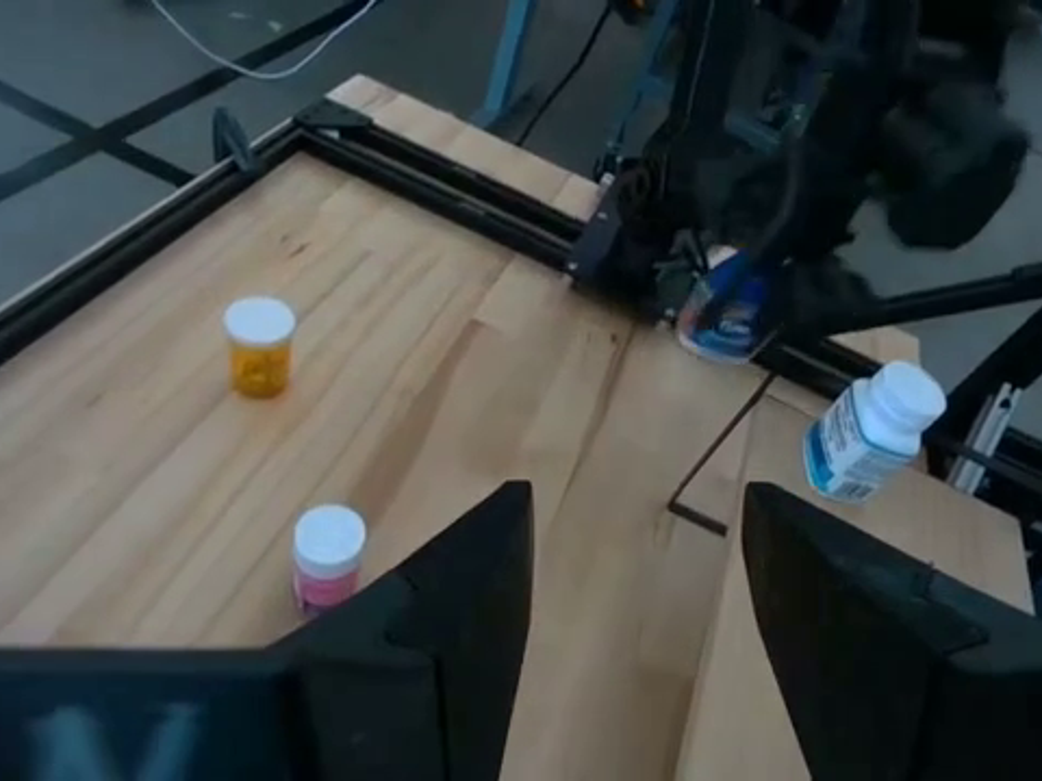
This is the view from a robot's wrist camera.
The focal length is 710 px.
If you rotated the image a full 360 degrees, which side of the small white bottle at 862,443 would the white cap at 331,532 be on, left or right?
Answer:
left
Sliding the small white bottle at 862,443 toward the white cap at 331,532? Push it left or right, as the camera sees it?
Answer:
left
